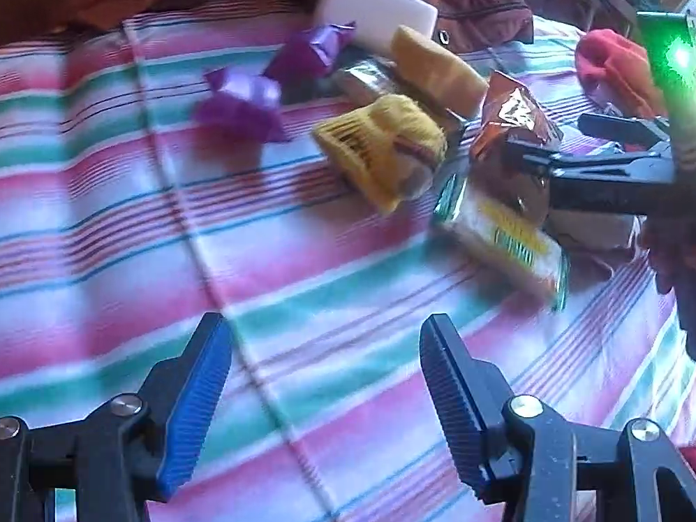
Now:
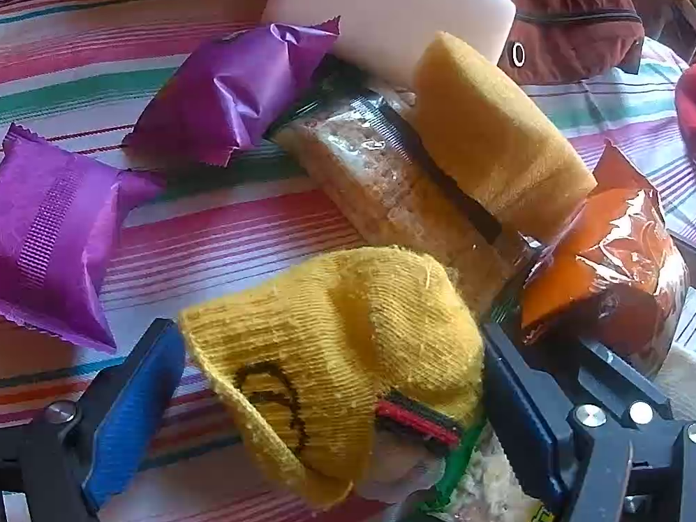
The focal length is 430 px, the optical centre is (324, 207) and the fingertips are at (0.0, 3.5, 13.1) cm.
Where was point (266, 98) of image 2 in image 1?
[332, 53]
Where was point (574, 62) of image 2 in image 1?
[482, 38]
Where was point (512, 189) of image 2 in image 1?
[442, 83]
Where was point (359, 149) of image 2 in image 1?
[371, 78]
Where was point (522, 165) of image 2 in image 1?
[445, 72]
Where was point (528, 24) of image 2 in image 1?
[449, 20]
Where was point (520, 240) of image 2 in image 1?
[454, 114]
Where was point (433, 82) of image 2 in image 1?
[399, 46]
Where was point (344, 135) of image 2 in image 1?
[363, 72]
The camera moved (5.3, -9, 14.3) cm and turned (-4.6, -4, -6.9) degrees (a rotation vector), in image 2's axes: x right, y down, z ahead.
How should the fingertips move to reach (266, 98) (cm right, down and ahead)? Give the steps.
Match in image 1: (332, 53)
Lens distortion: small
With the camera's turn undone = (332, 53) rotated by (4.6, 4, 6.9) degrees = (384, 16)
Shift in x = 384 - 266 = 118 px
Pixels from centre = 384 - 324 = 60 px
Depth = (focal length × move right - pixels from centre × move ahead) / shift = (430 × 5.3 - 60 × 14.3) / 118 = (2279 - 858) / 118 = 1421 / 118 = 12.0 cm
Right of the camera = (x - centre x) × depth / focal length = (266 - 324) × 12.0 / 430 = -1.6 cm
Down from the camera = (y - centre y) × depth / focal length = (98 - 207) × 12.0 / 430 = -3.0 cm
From the fingertips = (right, down, depth) - fingertips = (-1.6, -3.0, 12.0) - (0.0, 3.5, 13.1) = (-1.6, -6.5, -1.1) cm
Would closing now pinch that exact spot? no
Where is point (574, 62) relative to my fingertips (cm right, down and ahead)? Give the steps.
Match in image 1: (482, 38)
Lens distortion: too large to triangulate
Estimated depth ≈ 21.9 cm
Right of the camera ≈ 15.2 cm
Down from the camera ≈ -8.8 cm
From the fingertips = (right, down, depth) - fingertips = (15.2, -8.8, 21.9) - (0.0, 3.5, 13.1) = (15.2, -12.3, 8.8) cm
Would closing now pinch that exact spot? no
